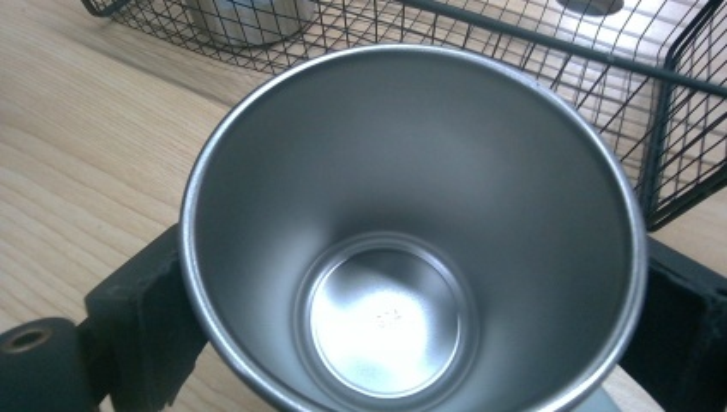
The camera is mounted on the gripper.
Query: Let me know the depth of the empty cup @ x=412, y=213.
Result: 109 mm
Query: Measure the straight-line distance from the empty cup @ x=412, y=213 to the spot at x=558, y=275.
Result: 42 mm
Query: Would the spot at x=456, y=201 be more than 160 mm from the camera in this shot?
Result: No
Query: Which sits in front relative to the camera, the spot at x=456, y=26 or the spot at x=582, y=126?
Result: The spot at x=582, y=126
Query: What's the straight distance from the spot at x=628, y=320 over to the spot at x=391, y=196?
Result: 62 mm
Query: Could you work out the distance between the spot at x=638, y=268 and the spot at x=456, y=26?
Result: 236 mm
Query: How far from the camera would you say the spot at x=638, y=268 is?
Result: 62 mm
